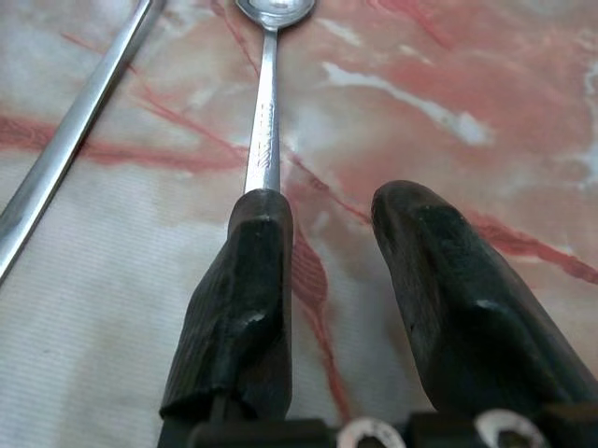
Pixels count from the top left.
[request] I wonder if the spot at pixel (263, 169) is further away from the camera than the spot at pixel (258, 256). Yes or no?
[reply] Yes
[request] Which is at a greater distance from the camera, the spot at pixel (316, 211) or the spot at pixel (134, 302)?
[reply] The spot at pixel (316, 211)
[request] Estimate the camera's range to the spot at pixel (448, 175). (Unit: cm) Don't use digits.
[reply] Fourteen centimetres
[request] From the spot at pixel (448, 175), how far is the spot at pixel (186, 335) in cm? Don't use digits.
[reply] Eleven centimetres
[request] What's the depth of the spot at pixel (249, 247) in this frame in cm? Don't use digits.
[reply] Eight centimetres
[request] Guess how far the spot at pixel (186, 335) is from the lens. (Unit: cm) Don't use digits.
[reply] Seven centimetres
[request] need distance the spot at pixel (258, 256) to the spot at pixel (263, 169)
(Unit: cm) Don't use digits.
[reply] Six centimetres
